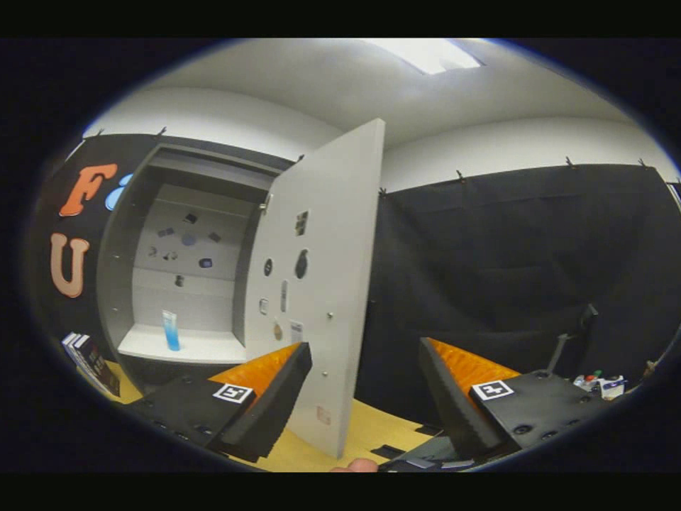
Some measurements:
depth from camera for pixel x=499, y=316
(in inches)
28.5 inches.

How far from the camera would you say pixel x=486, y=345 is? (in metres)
0.723 metres.

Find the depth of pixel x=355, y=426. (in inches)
18.1 inches.

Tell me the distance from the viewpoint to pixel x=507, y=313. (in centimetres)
70.5 centimetres.

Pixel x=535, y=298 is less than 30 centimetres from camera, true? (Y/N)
N.

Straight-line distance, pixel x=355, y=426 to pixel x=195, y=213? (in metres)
0.960 metres.

